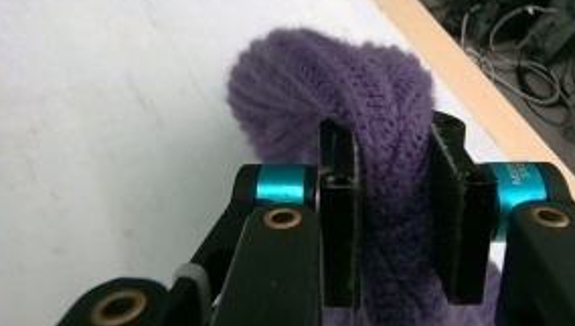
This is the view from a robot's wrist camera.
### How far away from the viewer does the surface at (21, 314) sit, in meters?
0.226 m

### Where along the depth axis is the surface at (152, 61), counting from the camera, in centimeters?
32.2 cm

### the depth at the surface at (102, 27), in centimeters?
32.9 cm

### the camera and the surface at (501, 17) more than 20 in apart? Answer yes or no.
yes

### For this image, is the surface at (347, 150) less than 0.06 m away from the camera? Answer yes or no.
no

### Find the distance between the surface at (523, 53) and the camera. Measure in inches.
61.0 in

